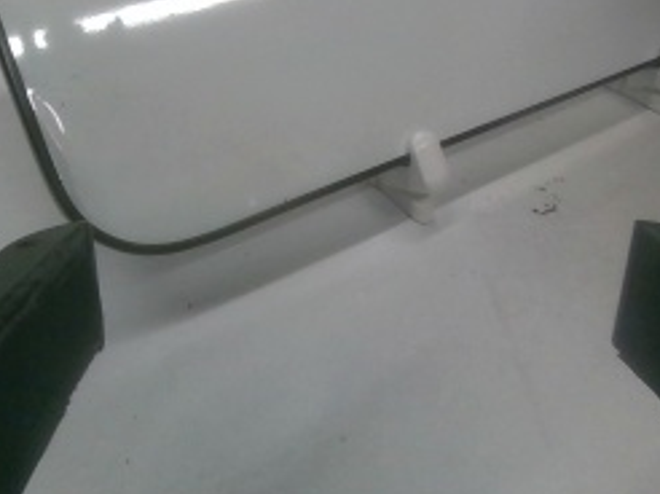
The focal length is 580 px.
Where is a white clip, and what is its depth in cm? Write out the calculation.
Position in the image: (409, 183)
Endpoints: (399, 204), (443, 153)
Size in pixels = √((443 − 399)² + (204 − 153)²) = 67 px
True size ≈ 2.7 cm
Distance from the camera = focal length × true size ÷ size in pixels = 580 × 2.7 ÷ 67 = 23.4 cm
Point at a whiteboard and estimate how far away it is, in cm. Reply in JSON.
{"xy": [245, 30], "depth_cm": 18.7}
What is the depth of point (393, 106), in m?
0.212
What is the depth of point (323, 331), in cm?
19.1
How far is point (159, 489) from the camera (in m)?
0.152
